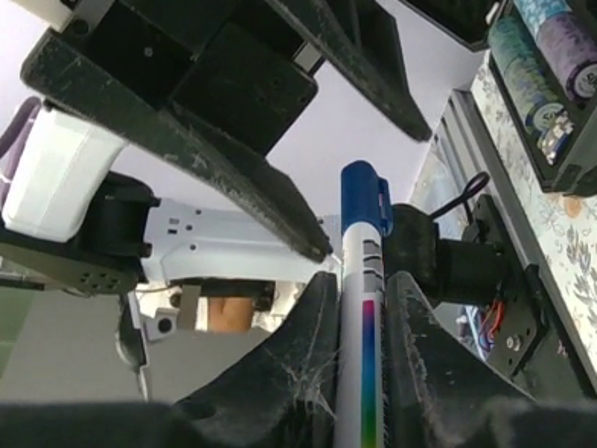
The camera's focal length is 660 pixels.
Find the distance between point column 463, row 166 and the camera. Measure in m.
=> Approximately 0.774 m.
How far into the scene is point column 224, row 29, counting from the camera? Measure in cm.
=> Approximately 25.2 cm.
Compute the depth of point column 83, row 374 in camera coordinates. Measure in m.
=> Approximately 2.490 m.
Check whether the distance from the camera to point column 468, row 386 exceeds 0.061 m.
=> Yes.
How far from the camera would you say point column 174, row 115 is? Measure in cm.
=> Approximately 23.5 cm.
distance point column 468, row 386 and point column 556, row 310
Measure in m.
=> Approximately 0.504 m.
